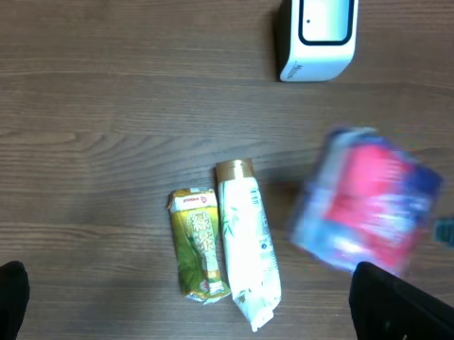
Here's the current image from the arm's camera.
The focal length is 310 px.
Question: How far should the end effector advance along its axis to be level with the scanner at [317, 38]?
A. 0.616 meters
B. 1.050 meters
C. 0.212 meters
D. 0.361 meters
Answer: D.

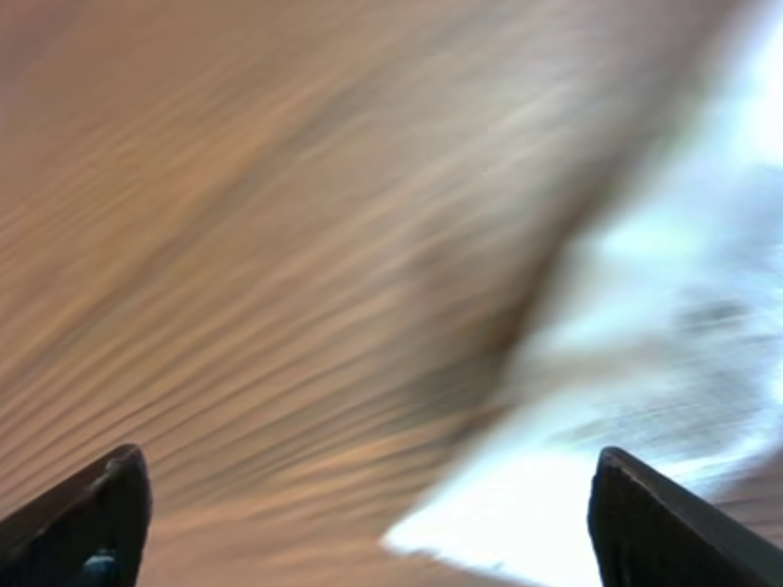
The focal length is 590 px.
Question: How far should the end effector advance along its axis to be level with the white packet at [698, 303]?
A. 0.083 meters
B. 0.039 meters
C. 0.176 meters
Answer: A.

